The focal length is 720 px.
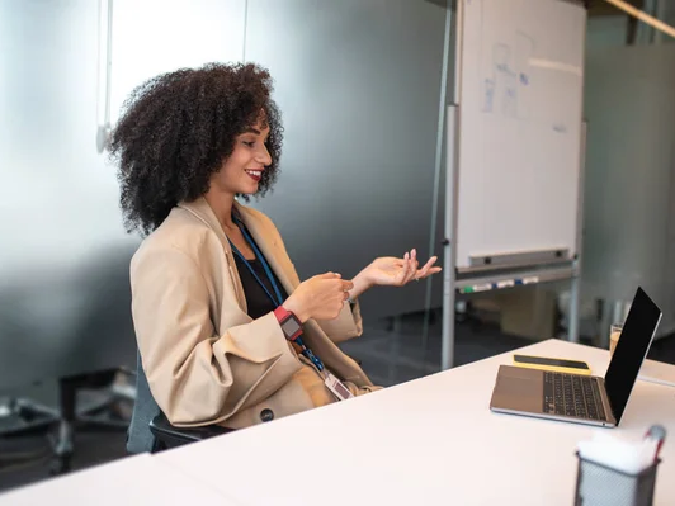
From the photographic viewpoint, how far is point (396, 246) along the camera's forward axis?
3406 millimetres

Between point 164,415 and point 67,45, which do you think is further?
point 67,45

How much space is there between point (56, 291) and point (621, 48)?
4.07 metres

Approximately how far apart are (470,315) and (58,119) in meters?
2.34

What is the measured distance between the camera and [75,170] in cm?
222

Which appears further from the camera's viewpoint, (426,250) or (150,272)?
(426,250)

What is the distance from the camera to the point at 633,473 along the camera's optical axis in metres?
0.93

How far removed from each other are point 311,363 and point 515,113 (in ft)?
7.07

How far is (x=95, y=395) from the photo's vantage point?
2.33 meters

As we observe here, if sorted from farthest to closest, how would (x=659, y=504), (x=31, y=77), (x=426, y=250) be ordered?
(x=426, y=250) > (x=31, y=77) > (x=659, y=504)

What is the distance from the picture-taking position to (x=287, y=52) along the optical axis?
2.81 metres

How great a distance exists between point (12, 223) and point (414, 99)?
6.46ft

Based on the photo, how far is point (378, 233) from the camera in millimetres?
3312

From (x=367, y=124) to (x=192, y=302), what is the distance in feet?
5.90

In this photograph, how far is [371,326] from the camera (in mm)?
3314

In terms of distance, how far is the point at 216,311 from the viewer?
5.58 feet

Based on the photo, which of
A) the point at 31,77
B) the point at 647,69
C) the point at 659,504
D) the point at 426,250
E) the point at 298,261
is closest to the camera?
the point at 659,504

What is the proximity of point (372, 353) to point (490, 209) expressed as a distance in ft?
2.91

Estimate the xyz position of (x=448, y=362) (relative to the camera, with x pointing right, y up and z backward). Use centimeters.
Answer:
(52, -51, -336)

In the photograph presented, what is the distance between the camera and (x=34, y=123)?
2123 millimetres

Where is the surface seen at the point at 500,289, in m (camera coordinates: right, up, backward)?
(0.89, -0.20, -3.90)

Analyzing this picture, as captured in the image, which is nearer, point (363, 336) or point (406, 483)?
point (406, 483)

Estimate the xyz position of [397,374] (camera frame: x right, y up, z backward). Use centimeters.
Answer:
(30, -61, -358)
